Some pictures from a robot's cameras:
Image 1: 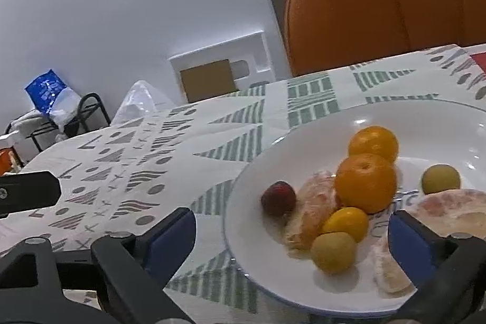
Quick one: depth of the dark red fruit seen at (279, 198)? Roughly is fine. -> 10 in
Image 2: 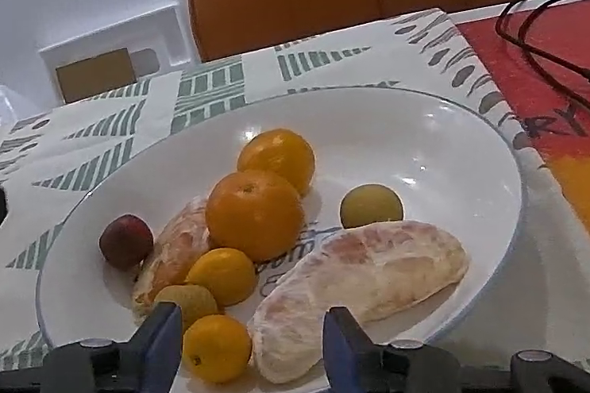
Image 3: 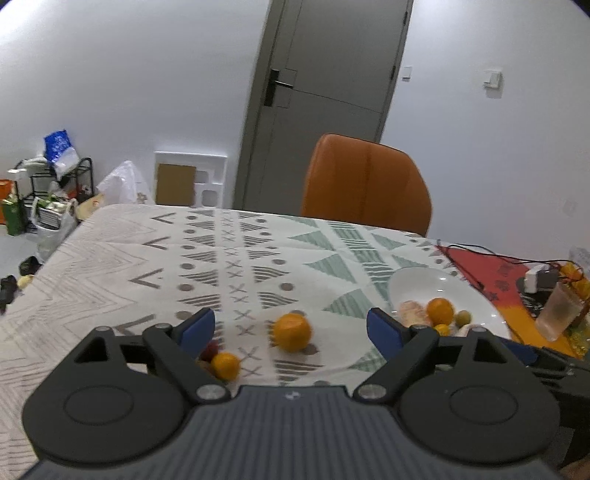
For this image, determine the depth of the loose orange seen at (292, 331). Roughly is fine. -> 10 in
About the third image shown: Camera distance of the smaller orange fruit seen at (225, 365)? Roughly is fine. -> 8 in
